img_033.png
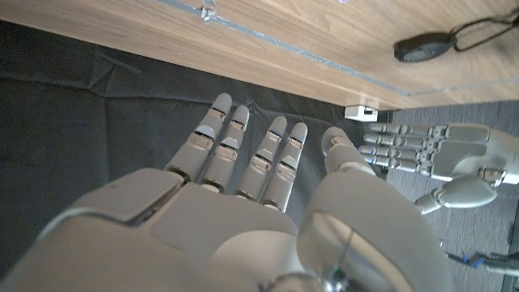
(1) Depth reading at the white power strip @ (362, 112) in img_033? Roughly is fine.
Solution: 29 inches.
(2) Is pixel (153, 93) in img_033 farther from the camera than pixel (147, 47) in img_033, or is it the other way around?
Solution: Pixel (153, 93) in img_033 is farther.
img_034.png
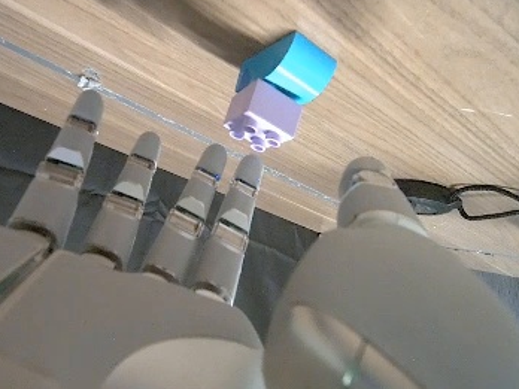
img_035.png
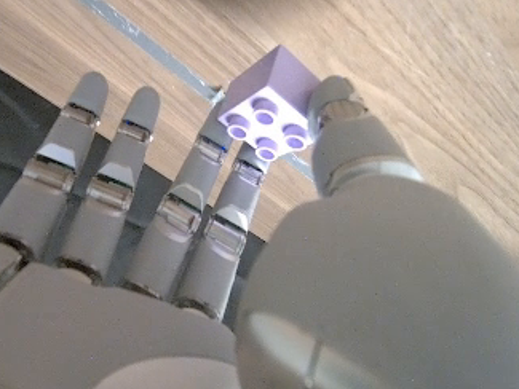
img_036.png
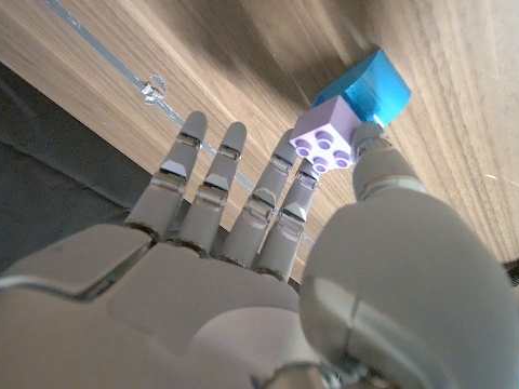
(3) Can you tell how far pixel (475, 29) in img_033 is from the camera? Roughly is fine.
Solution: Approximately 9 inches.
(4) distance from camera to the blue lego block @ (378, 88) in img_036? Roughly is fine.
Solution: Somewhere near 5 inches.
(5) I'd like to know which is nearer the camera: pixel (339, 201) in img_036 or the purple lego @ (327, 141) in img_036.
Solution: Closer: the purple lego @ (327, 141) in img_036
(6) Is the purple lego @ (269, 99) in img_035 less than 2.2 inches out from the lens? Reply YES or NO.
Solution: NO
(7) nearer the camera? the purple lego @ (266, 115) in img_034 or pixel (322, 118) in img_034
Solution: Looks like the purple lego @ (266, 115) in img_034.
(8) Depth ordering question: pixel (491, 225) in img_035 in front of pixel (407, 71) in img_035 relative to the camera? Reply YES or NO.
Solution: NO
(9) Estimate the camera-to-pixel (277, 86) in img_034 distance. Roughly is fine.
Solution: 7 inches from the camera.
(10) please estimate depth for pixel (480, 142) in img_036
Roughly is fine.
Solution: It's about 6 inches away.
